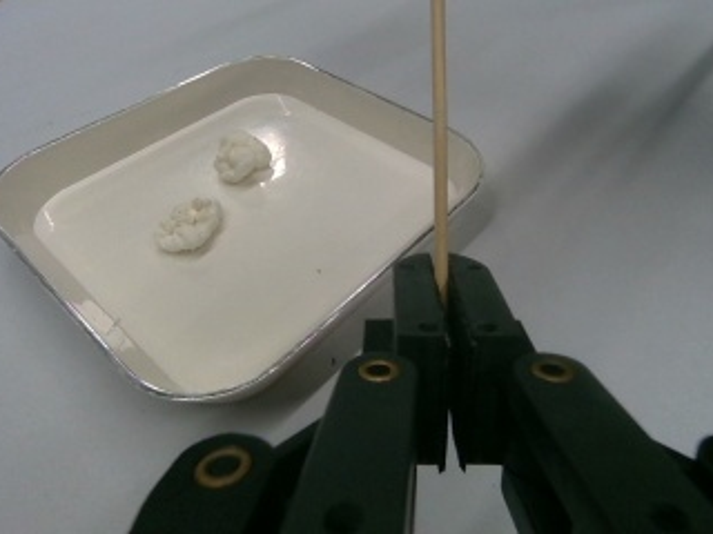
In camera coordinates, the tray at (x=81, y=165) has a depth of 8.4 inches.
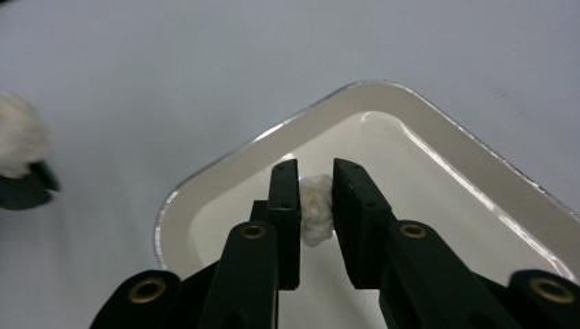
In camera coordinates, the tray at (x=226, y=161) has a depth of 6.0 inches.
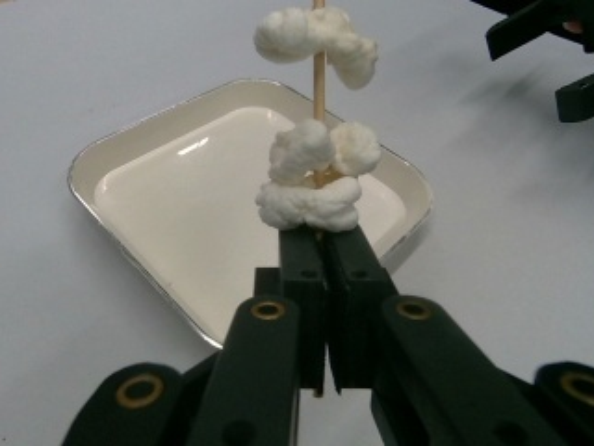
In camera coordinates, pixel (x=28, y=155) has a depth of 8.7 inches.
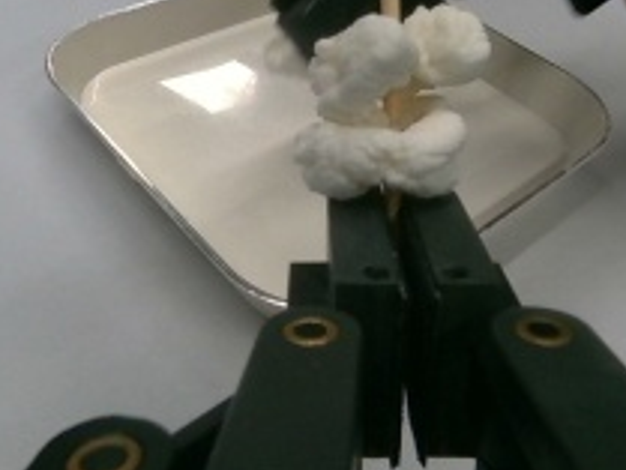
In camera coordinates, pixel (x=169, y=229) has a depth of 7.4 inches.
